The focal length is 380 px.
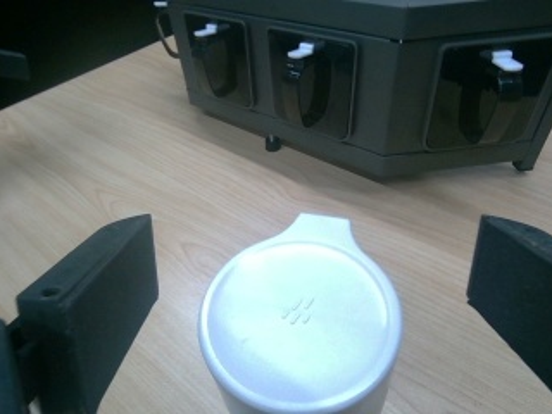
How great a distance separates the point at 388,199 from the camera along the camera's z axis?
358 millimetres

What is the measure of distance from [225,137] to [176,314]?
0.814 ft

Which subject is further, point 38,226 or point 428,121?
point 38,226

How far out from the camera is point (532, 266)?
8.0 centimetres

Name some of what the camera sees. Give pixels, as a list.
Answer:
- white flip lid [301, 319]

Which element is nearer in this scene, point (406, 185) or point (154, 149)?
point (406, 185)

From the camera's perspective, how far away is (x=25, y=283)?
32.9cm

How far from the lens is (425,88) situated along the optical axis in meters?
0.289

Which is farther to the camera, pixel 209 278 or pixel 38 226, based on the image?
pixel 38 226

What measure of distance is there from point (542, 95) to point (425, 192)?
0.123m

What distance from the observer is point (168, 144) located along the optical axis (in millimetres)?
472

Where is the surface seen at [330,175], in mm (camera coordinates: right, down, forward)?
(57, -33, 393)

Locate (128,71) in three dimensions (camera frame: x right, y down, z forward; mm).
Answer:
(-257, -236, 654)

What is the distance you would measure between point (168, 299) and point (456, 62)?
28.7cm

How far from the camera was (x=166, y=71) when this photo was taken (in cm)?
63.7

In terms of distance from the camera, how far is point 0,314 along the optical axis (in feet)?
1.006

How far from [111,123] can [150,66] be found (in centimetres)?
18.8

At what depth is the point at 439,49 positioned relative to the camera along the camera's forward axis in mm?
270
